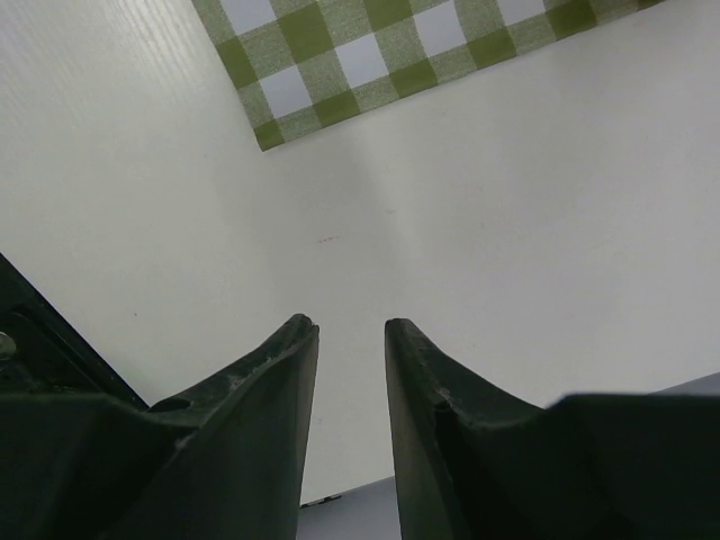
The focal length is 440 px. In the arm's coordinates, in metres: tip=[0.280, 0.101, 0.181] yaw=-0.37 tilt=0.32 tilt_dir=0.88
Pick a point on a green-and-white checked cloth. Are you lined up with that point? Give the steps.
Green-and-white checked cloth: at (311, 64)
Going straight down, the gripper lands at: (327, 160)
Gap right in the picture ≈ -0.008 m
Gap up in the picture ≈ 0.059 m
Picture right, in the arm's axes = (cos(yaw), sin(yaw)) = (cos(-0.37), sin(-0.37)) = (0.932, -0.362)
Picture up, in the arm's axes = (-sin(yaw), cos(yaw)) = (0.362, 0.932)
Move = gap right · picture right + gap up · picture up = -0.008 · (0.932, -0.362) + 0.059 · (0.362, 0.932) = (0.014, 0.058) m
Goal = tip + move = (0.280, 0.101) + (0.014, 0.058) = (0.294, 0.159) m
Distance to move = √(0.014² + 0.058²) = 0.060 m
Lined up (within 0.02 m)? 0.060 ≥ 0.02, so no
